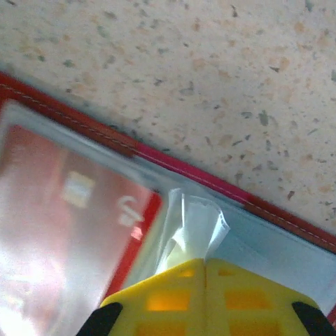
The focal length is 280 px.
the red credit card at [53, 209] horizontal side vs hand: Left.
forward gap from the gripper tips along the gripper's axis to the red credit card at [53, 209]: 14 mm.
